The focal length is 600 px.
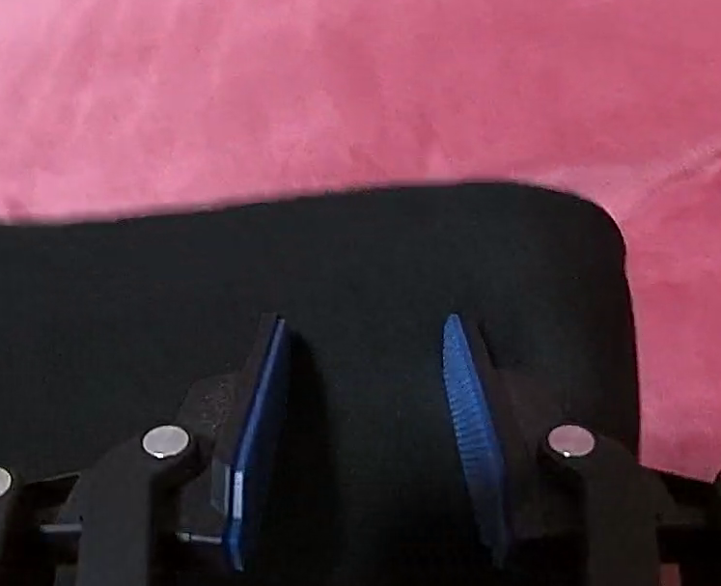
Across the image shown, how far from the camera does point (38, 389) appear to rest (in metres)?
0.173

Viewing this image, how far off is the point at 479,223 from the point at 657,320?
2.23 inches

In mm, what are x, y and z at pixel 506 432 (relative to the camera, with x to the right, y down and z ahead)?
(24, 24, 94)

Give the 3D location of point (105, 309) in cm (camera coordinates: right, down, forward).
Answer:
(-8.4, 0.8, 18.4)

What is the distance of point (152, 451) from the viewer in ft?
0.293

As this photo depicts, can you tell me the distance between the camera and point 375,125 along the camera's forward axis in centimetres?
21.9

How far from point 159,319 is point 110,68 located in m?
0.211

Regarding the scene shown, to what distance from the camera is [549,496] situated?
0.083 metres

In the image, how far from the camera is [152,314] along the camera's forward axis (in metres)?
0.178

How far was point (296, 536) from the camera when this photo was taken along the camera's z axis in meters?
0.133

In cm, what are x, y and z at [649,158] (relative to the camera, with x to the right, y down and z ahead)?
(9.2, -4.0, 16.9)

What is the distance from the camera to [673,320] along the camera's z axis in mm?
145

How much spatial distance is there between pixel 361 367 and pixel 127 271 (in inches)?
3.56

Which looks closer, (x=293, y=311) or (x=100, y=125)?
(x=293, y=311)

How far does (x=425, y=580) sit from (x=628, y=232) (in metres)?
0.111

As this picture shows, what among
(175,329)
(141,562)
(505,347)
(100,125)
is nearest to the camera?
(141,562)

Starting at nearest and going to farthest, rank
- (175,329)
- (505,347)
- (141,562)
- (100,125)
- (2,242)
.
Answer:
1. (141,562)
2. (505,347)
3. (175,329)
4. (2,242)
5. (100,125)

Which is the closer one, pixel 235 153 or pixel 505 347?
pixel 505 347

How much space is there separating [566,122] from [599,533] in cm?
15.2

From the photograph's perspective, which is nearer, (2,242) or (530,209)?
(530,209)

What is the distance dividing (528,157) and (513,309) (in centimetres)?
6.5

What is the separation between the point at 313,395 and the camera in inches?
5.90

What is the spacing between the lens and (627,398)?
135 millimetres
